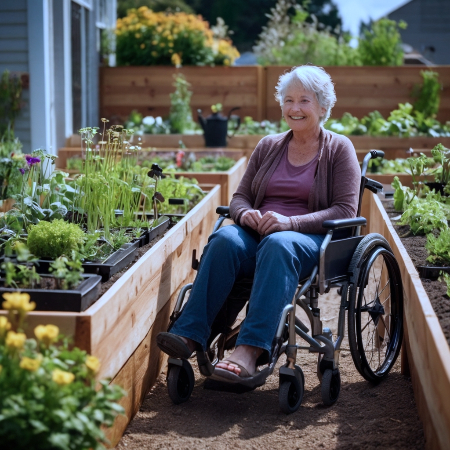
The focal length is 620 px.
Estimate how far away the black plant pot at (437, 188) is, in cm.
359.0
